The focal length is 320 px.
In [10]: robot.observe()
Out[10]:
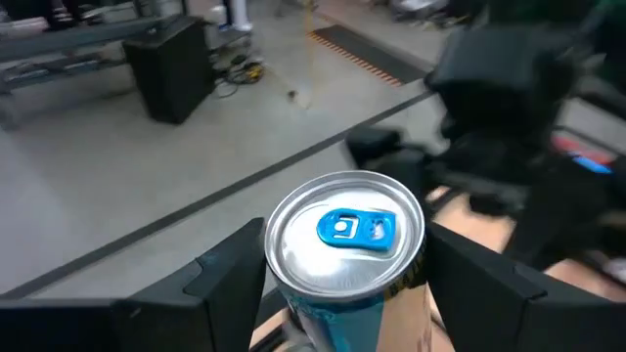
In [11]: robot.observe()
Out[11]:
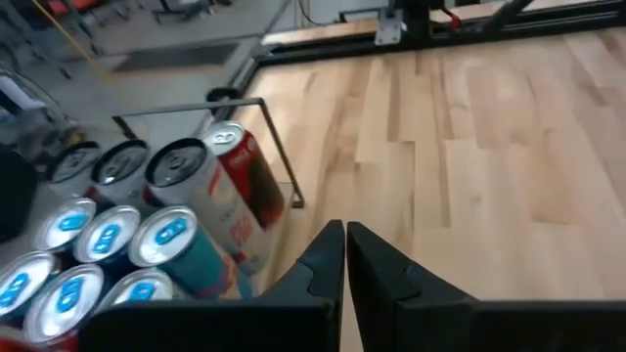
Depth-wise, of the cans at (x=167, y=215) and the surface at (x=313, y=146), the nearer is the cans at (x=167, y=215).
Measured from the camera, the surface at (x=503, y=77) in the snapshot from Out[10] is 0.142 m away.
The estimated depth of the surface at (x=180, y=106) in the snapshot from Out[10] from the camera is 2.225 m.
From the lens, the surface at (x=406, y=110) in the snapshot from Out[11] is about 0.547 m away.
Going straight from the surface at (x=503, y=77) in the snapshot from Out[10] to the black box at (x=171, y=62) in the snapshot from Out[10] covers 2.263 m.
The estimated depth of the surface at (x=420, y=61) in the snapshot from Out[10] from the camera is 3.199 m.
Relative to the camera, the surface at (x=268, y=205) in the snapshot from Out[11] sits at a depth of 0.366 m.
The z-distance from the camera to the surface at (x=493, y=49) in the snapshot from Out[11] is 0.609 m.
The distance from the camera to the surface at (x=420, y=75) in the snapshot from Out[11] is 0.606 m.
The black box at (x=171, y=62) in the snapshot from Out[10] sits 2.037 m from the camera.
